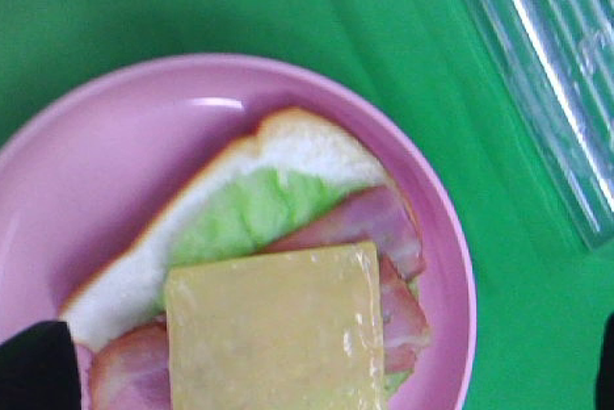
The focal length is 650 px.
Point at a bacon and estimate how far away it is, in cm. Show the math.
Location: (129, 371)
Edge pixels: (90, 389), (168, 384)
Size in the image = √((168 − 90)² + (389 − 384)²) = 78 px
Physical size ≈ 2.7 cm
Depth = focal length × physical size ÷ size in the image = 650 × 2.7 ÷ 78 = 22.5 cm
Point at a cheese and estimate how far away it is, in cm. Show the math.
Location: (278, 352)
Edge pixels: (170, 379), (383, 354)
Size in the image = √((383 − 170)² + (379 − 354)²) = 214 px
Physical size ≈ 8.6 cm
Depth = focal length × physical size ÷ size in the image = 650 × 8.6 ÷ 214 = 26.1 cm
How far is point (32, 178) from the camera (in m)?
0.24
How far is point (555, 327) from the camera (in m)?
0.34
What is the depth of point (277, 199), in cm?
25.9
